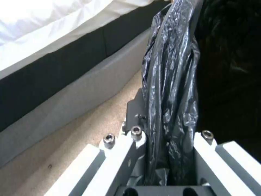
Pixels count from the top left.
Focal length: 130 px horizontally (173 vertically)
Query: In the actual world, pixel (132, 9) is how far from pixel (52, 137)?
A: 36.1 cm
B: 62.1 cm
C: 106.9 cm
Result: B
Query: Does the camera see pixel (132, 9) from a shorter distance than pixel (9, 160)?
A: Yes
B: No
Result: B
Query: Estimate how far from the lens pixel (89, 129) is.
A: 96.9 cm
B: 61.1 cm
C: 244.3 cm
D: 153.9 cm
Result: B
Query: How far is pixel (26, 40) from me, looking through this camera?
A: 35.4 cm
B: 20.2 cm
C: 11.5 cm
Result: A
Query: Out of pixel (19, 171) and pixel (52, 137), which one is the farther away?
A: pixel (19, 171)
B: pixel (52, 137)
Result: B
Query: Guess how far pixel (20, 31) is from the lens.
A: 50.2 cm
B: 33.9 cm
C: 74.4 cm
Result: B
